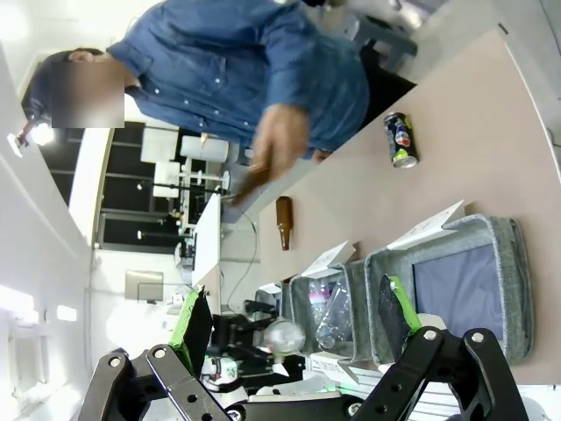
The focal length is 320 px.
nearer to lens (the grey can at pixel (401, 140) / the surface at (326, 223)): the grey can at pixel (401, 140)
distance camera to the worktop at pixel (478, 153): 47.2 cm
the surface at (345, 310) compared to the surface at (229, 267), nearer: the surface at (345, 310)
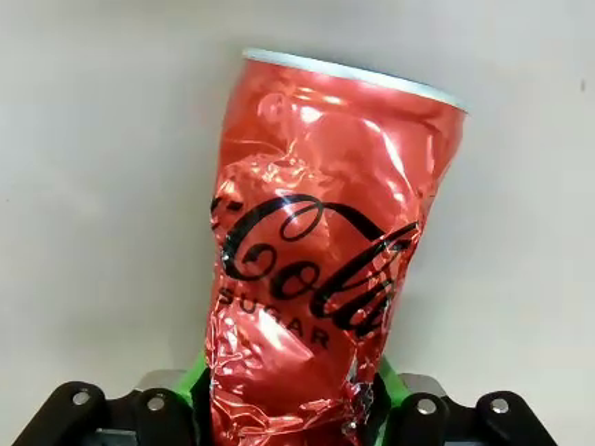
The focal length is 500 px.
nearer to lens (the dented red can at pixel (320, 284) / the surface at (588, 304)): the dented red can at pixel (320, 284)
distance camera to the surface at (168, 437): 9.4 cm
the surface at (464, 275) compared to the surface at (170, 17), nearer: the surface at (170, 17)
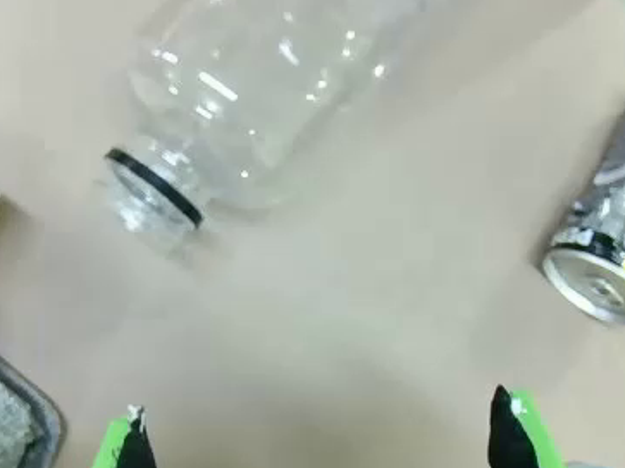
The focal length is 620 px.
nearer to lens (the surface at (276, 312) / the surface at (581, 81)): the surface at (276, 312)
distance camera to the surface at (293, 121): 26.5 cm
